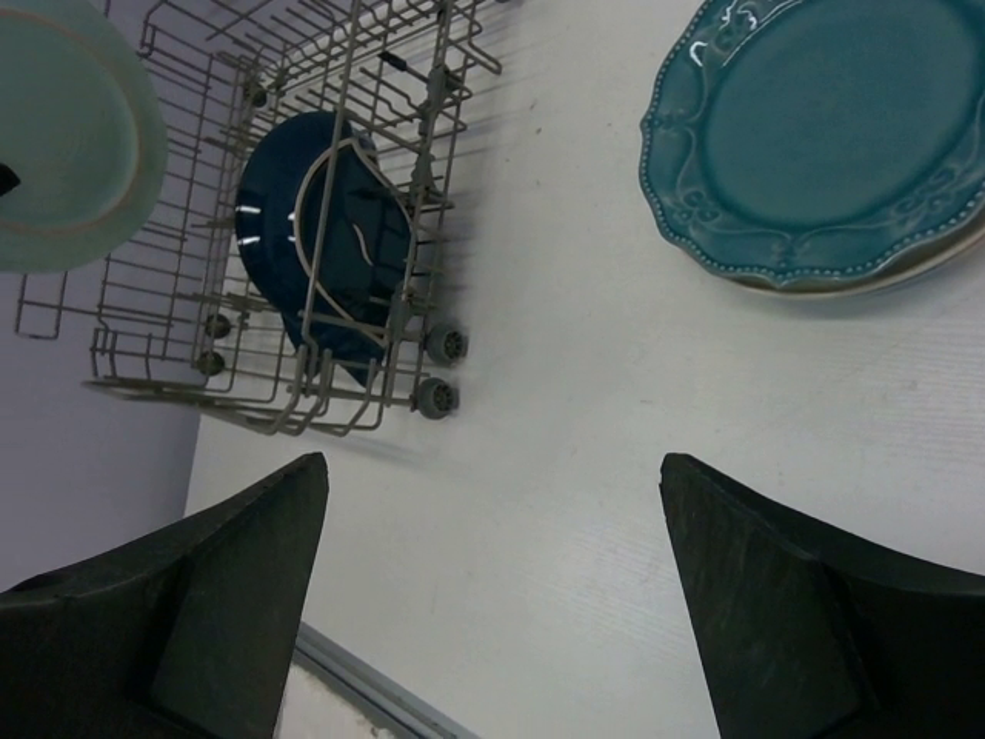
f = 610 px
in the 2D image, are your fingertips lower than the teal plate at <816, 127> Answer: yes
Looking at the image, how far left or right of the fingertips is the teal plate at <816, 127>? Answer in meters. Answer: right by 0.170 m
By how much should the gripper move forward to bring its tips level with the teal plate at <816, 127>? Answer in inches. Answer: 8.8 in
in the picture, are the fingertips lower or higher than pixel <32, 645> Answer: higher
